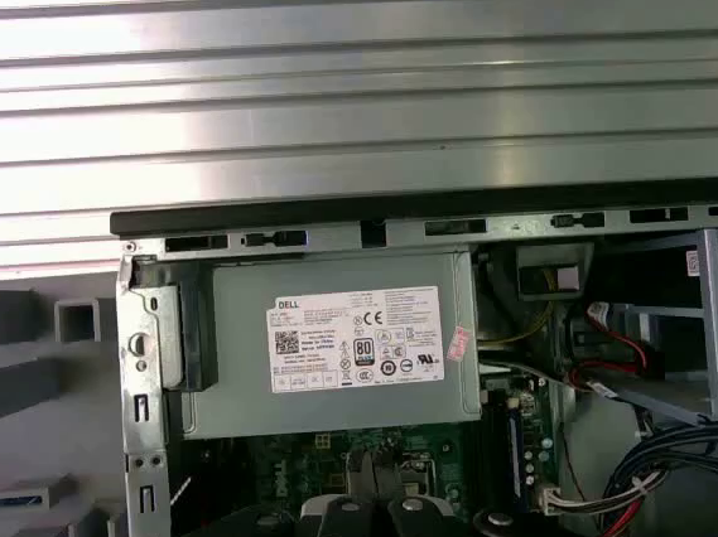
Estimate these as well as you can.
Prompt: Depth-wise, pixel (244, 320) or pixel (608, 62): which comes first?
Response: pixel (244, 320)

Prompt: Depth-wise, pixel (367, 222) or pixel (70, 419): which comes first?
Response: pixel (367, 222)

Prompt: how far away is pixel (181, 440) from the camera in this shot
Give it in cm. Round it. Number only.
Response: 22

Prompt: distance camera pixel (168, 250)
Give it in cm. Round it. Number only.
Response: 21

Prompt: If I'm looking through this camera, how far away is pixel (126, 352) in cm? Round it. Number only.
Response: 20

Prompt: In the actual world, pixel (608, 62) is how far from pixel (244, 320) in cm? Round it. Number only.
Response: 36

